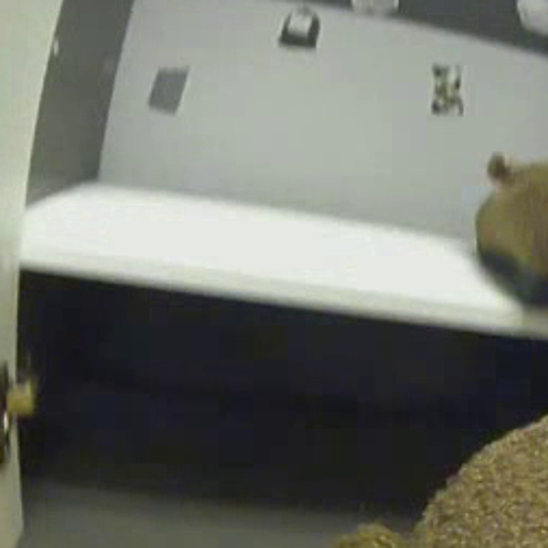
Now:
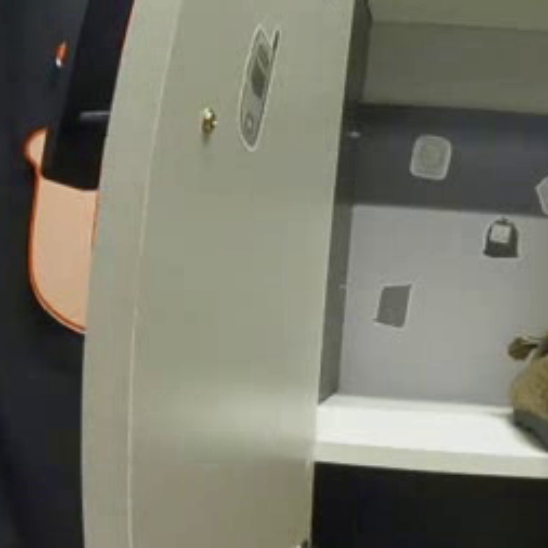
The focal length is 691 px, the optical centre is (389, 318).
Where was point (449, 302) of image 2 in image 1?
[231, 91]
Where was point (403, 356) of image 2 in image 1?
[173, 146]
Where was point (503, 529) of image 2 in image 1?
[272, 348]
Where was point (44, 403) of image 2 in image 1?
out of view
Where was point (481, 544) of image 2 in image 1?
[248, 363]
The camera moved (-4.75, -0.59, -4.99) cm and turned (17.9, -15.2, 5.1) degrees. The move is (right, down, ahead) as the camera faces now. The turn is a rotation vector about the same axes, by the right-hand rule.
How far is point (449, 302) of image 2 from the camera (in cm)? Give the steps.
In image 1: (231, 91)
Lens distortion: too large to triangulate
Depth ≈ 72.9 cm
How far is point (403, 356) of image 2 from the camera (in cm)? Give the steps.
In image 1: (173, 146)
Lens distortion: too large to triangulate
Depth ≈ 73.9 cm
